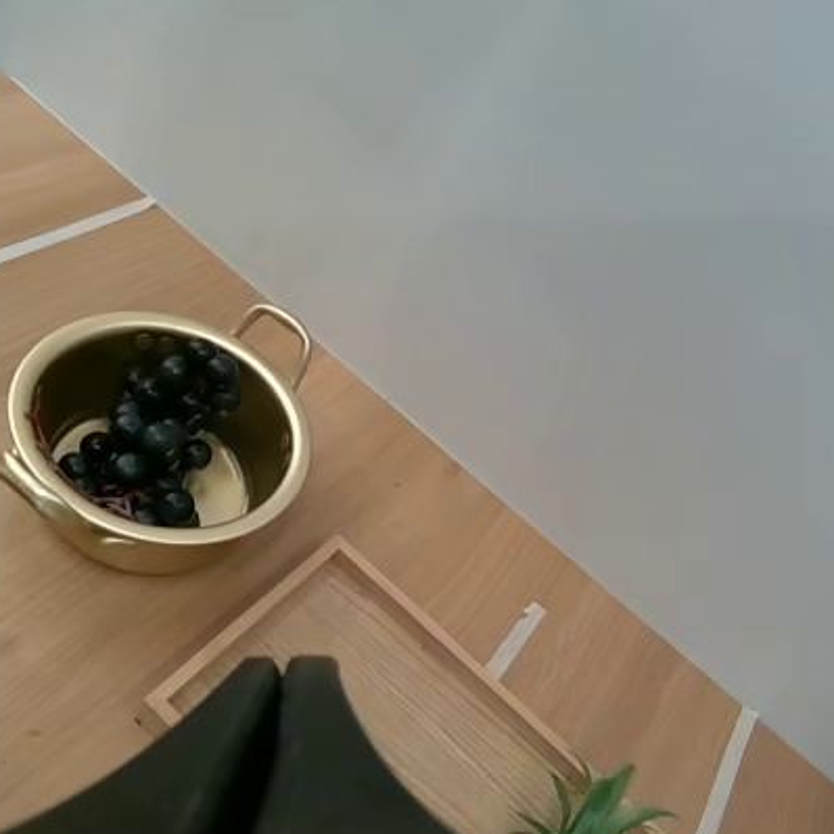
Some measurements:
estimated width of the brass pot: 16.1 centimetres
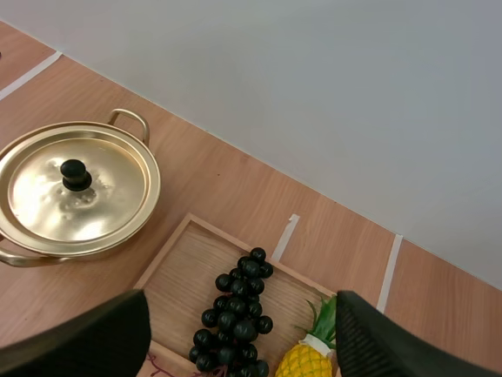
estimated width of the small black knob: 2.6 centimetres
